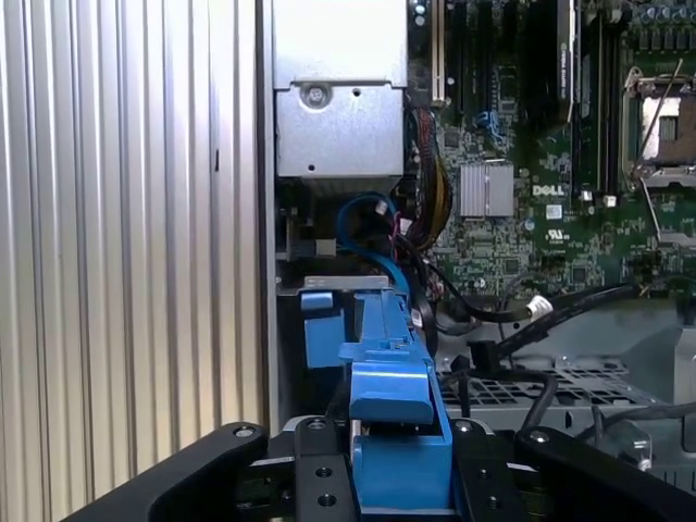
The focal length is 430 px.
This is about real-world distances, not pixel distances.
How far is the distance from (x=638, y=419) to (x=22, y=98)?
52.4 cm

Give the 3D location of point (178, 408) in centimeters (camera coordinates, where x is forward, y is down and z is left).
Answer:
(38.3, 12.8, 15.2)

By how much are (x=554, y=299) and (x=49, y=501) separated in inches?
18.91

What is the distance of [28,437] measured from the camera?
0.38 meters

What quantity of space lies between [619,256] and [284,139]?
0.31 metres

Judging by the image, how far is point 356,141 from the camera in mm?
212

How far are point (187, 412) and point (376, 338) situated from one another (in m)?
0.30

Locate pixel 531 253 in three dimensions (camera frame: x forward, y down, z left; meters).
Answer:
(0.360, -0.010, -0.153)

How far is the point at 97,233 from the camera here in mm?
373

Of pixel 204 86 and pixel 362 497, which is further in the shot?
pixel 204 86

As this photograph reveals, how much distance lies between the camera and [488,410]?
28.7cm

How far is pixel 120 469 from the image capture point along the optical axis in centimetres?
38.3

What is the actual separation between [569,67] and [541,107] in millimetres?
31

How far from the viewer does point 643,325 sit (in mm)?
377

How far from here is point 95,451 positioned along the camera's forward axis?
38.2 cm

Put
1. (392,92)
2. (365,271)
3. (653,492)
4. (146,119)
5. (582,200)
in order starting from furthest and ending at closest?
(146,119), (582,200), (365,271), (392,92), (653,492)

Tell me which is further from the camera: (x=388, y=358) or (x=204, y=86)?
(x=204, y=86)

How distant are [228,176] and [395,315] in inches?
9.70

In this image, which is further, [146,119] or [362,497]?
[146,119]

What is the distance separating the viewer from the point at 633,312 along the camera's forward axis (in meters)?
0.38

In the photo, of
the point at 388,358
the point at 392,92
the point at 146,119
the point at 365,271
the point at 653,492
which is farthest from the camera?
the point at 146,119

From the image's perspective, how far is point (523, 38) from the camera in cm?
34.5

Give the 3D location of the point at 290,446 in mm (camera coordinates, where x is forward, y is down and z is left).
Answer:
(109, 46, 15)
